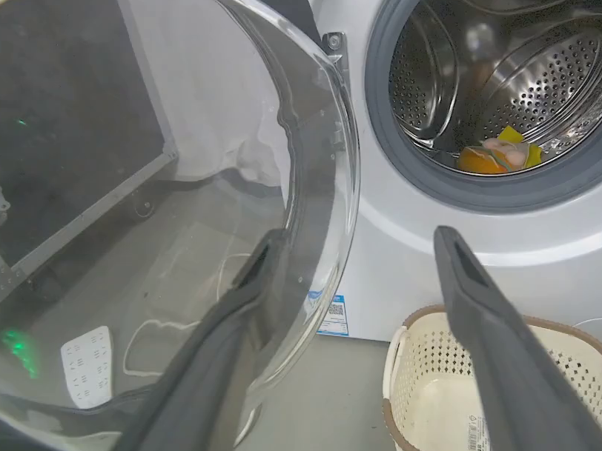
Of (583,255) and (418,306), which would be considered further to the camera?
(418,306)

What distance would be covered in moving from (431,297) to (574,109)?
46.6 centimetres

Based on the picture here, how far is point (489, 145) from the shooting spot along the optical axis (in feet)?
2.15

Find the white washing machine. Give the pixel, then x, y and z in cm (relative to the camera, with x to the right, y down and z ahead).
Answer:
[598,239], at (39.6, 2.0, 42.1)

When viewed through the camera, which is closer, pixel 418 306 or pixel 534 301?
pixel 534 301

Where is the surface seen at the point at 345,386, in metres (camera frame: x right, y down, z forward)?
(0.079, 0.285, 0.641)

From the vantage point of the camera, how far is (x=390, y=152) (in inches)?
18.26

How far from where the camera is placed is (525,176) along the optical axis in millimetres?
452

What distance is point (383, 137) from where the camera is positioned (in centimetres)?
45.5

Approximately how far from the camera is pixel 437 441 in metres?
0.53

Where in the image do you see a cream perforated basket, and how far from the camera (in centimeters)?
(405,358), 54.3 centimeters

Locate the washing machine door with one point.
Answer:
(118, 181)

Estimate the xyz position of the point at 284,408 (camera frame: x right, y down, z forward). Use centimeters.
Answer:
(-2.7, 31.1, 63.4)

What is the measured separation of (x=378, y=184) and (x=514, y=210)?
0.19 m

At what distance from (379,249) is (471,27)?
0.50 m

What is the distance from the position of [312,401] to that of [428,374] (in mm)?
205

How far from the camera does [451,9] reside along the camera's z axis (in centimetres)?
64.7

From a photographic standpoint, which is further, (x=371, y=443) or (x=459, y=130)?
(x=459, y=130)

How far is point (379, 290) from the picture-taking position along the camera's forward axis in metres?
0.59

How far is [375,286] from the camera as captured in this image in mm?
591
